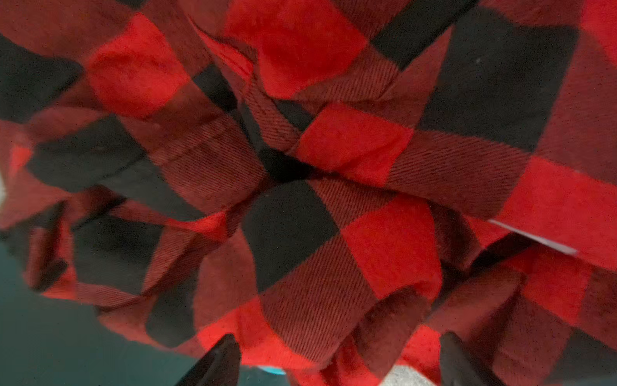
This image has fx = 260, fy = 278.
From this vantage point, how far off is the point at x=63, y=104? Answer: 13.0 centimetres.
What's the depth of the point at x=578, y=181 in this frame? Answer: 7.7 centimetres.
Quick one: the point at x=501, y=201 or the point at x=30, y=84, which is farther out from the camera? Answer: The point at x=30, y=84.
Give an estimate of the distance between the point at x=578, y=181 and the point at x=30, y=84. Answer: 22.5 centimetres.
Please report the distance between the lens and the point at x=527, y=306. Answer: 9.7 centimetres.
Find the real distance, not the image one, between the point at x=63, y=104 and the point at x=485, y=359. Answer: 21.3 centimetres.
